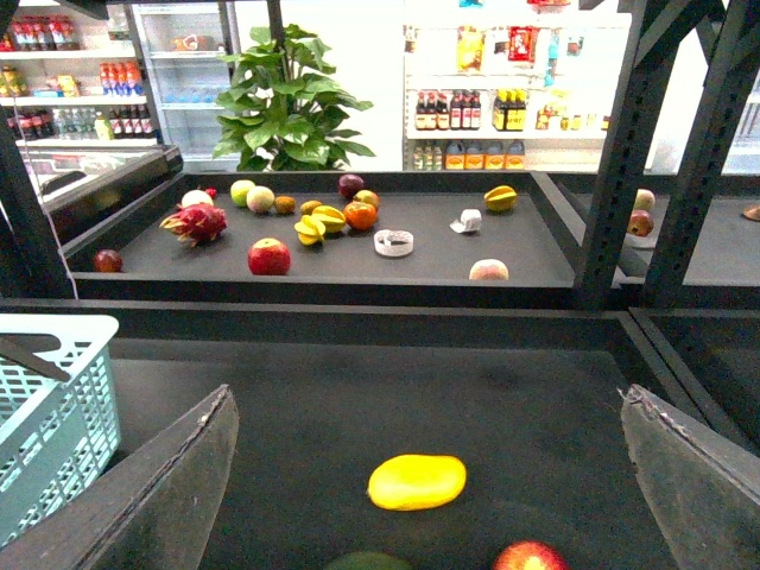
The real-world width of the mango located at 410,481 is close to 61mm.
The segment joining the basket located at 59,426 and the black post located at 732,74 has a length of 935mm.
The maximum extent of the mango located at 410,481 is roughly 116mm.
Measured from the camera, the closer of the black post located at 732,74 and the basket located at 59,426 is the basket.
